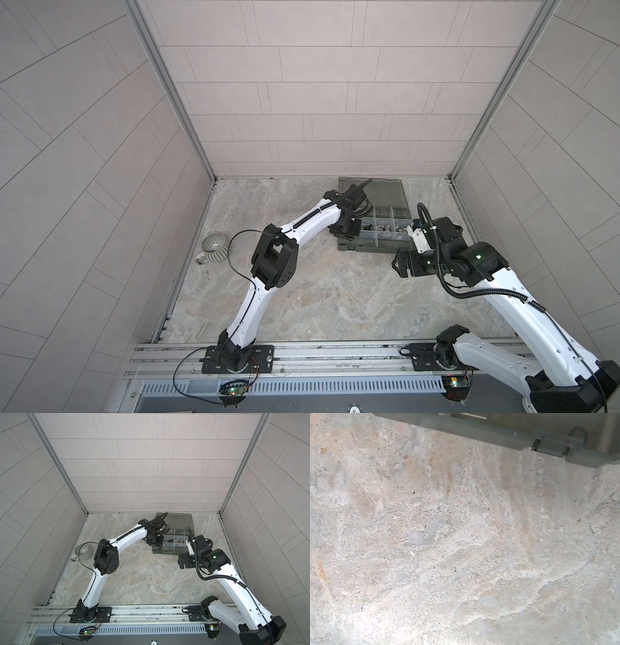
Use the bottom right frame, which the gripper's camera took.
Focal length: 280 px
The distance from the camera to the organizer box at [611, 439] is 0.256m.
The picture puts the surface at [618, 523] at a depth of 0.271m.
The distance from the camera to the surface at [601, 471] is 0.271m.
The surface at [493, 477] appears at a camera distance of 0.277m.
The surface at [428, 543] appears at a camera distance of 0.282m.
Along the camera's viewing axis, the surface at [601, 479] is 0.271m out.
